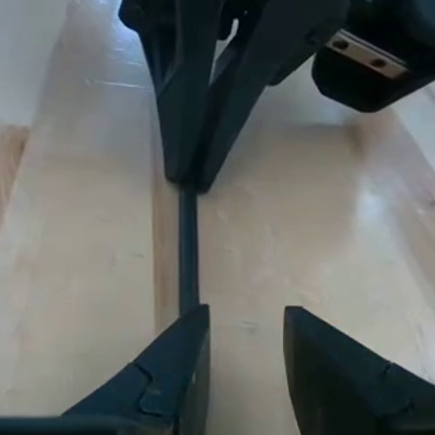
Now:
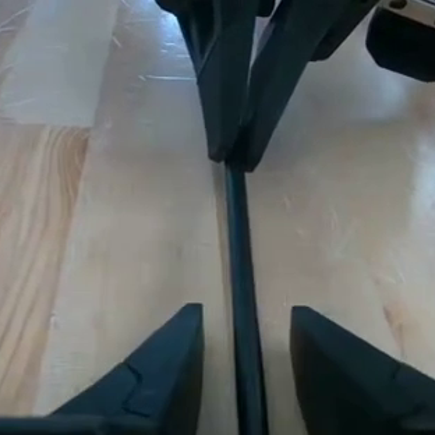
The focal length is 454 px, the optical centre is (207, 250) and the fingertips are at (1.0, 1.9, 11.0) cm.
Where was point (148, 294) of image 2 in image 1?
[79, 306]
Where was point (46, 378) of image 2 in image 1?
out of view
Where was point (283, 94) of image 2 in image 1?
[237, 123]
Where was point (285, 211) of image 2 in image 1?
[218, 226]
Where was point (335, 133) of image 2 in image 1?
[272, 149]
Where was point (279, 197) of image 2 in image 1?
[214, 212]
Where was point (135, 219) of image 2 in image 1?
[70, 227]
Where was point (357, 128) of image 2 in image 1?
[294, 146]
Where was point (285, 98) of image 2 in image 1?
[238, 127]
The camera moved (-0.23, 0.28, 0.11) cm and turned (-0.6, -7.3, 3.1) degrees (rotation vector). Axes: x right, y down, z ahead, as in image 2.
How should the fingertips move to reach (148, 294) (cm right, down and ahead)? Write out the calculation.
Same point in image 1: (79, 306)
Lens distortion: small
With the camera's turn undone = (79, 306) rotated by (0.6, 7.3, -3.1) degrees = (143, 305)
Disparity in y = 305 - 294 = 11 px
Pixels from centre = 305 - 250 = 55 px
Depth = (focal length * move down - pixels from centre * move ahead) / disparity = (454 * 0.28 - 55 * 0.11) / 11 = (127.12 - 6.05) / 11 = 121.07 / 11 = 11.0 cm
Right of the camera = (x - centre x) * depth / focal length = (148 - 207) * 11.0 / 454 = -1.4 cm
Down from the camera = (y - centre y) * depth / focal length = (294 - 250) * 11.0 / 454 = 1.1 cm
Offset = (right, down, depth) - fingertips = (-1.4, 1.1, 11.0) - (1.0, 1.9, 11.0) = (-2.4, -0.8, 0.0) cm
Would closing now pinch that exact spot? maybe
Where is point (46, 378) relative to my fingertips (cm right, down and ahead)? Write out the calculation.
Same point in image 1: out of view, so can't triangulate
Depth by eye ≈ 10.1 cm
Right of the camera = (x - centre x) * depth / focal length = (46 - 207) * 10.1 / 454 = -3.6 cm
Down from the camera = (y - centre y) * depth / focal length = (378 - 250) * 10.1 / 454 = 2.8 cm
Offset = (right, down, depth) - fingertips = (-3.6, 2.8, 10.1) - (1.0, 1.9, 11.0) = (-4.6, 0.9, -0.9) cm
Would closing now pinch that exact spot? maybe
